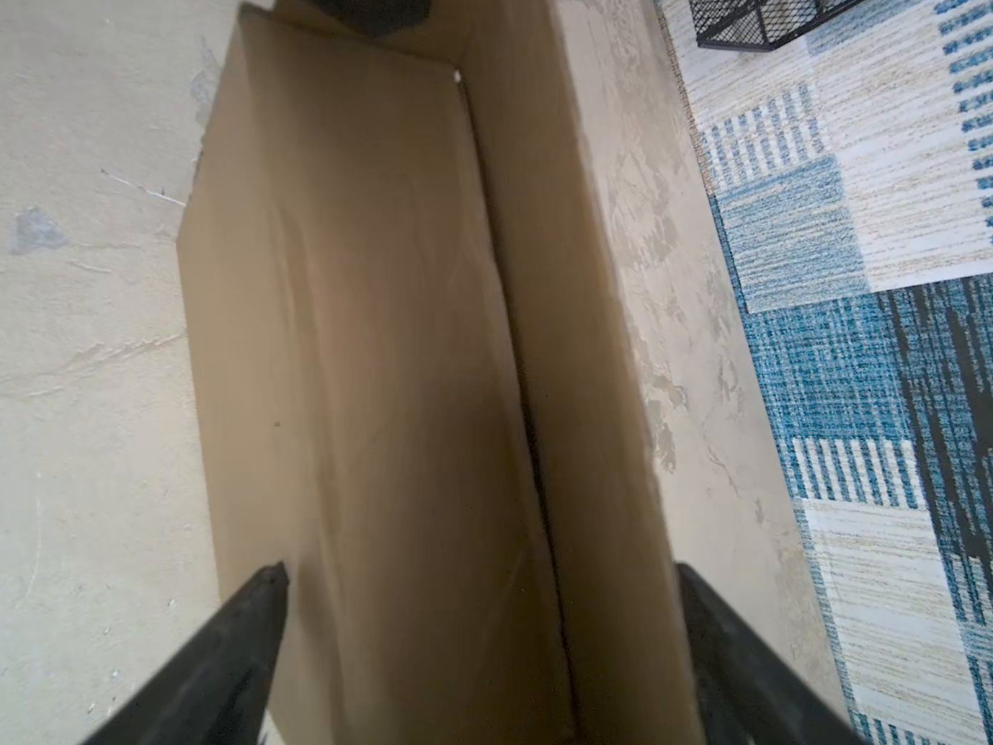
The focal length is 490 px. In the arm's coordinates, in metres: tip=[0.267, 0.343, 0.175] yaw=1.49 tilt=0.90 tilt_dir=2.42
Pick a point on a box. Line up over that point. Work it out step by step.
Box: at (421, 410)
Going straight down, the gripper lands at: (254, 506)
Offset right in the picture ≈ -0.005 m, ignoring height (the point only appears right of the landing spot because of the viewpoint)
Offset up in the picture ≈ 0.035 m
Picture right, in the arm's axes = (cos(yaw), sin(yaw)) = (cos(1.49), sin(1.49)) = (0.081, 0.997)
Picture up, in the arm's axes = (-sin(yaw), cos(yaw)) = (-0.997, 0.081)
Move = offset right * picture right + offset up * picture up = -0.005 * (0.081, 0.997) + 0.035 * (-0.997, 0.081) = (-0.035, -0.002) m
New position = tip + move = (0.267, 0.343) + (-0.035, -0.002) = (0.232, 0.341) m
Length of the move = sqrt((-0.035)^2 + (-0.002)^2) = 0.035 m
Lined up before moving (within 0.02 m)? 0.035 >= 0.02, so no
